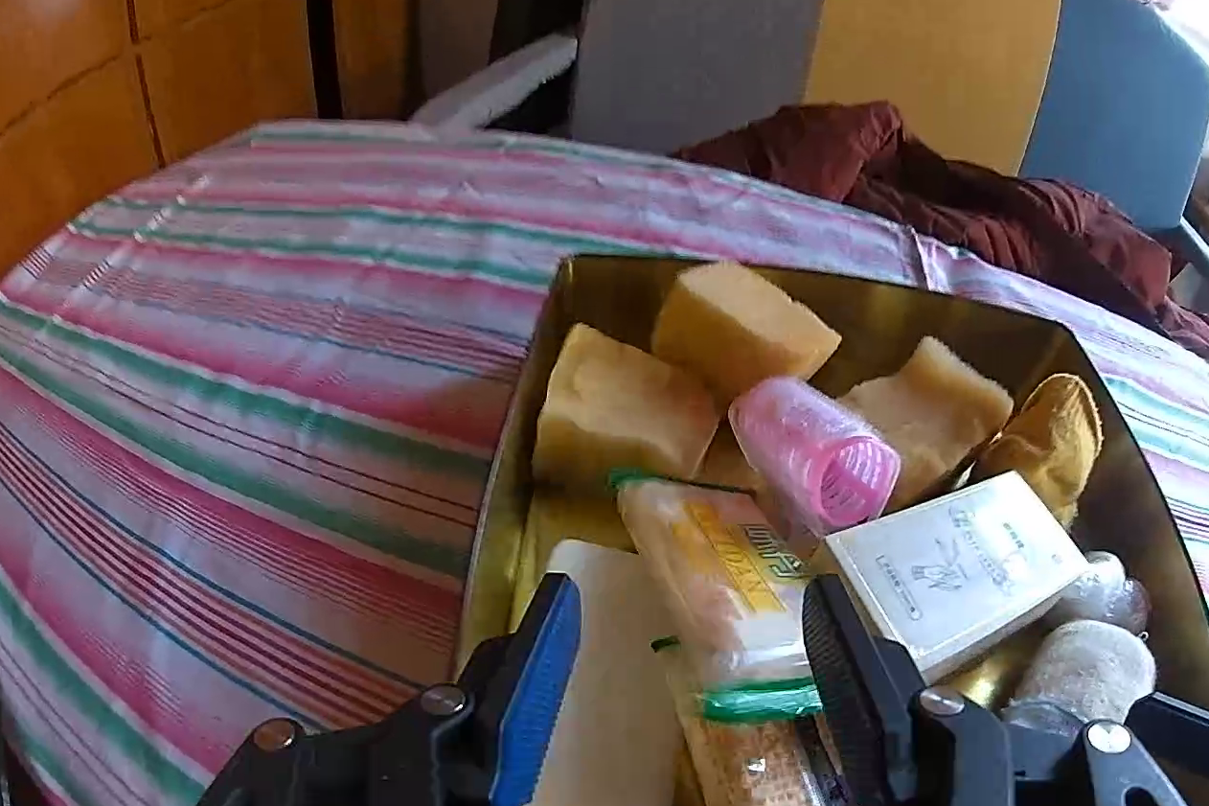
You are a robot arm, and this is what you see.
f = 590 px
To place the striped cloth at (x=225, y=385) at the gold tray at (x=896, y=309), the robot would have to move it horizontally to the right in the image.
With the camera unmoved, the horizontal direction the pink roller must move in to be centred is left.
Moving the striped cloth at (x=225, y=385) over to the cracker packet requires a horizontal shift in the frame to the right.
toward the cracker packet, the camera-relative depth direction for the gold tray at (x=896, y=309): closer
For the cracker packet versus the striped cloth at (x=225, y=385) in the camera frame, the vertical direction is down.
